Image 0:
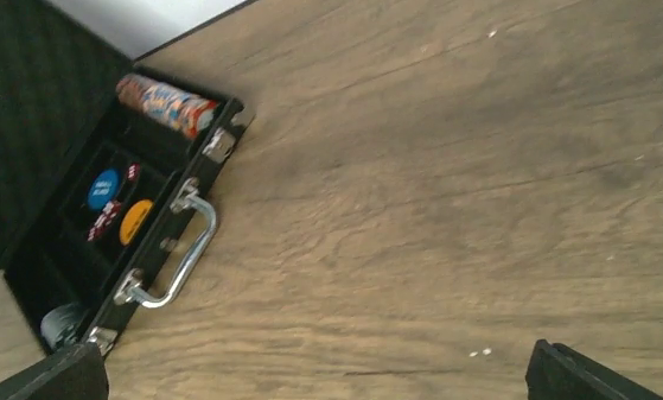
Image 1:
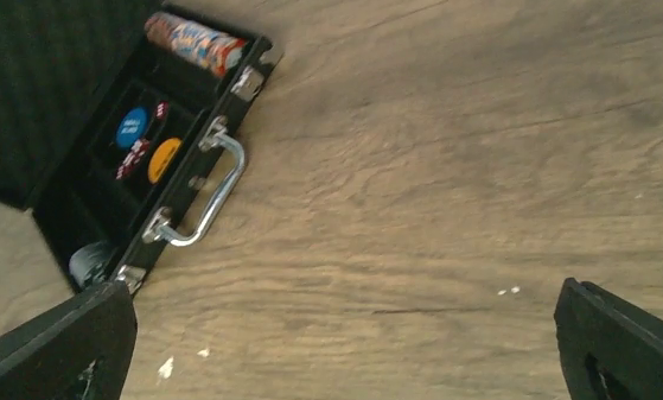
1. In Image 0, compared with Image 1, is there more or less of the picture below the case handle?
Less.
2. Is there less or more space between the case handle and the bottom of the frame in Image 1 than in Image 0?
More.
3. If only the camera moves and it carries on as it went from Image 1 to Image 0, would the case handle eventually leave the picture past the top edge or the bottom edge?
The bottom edge.
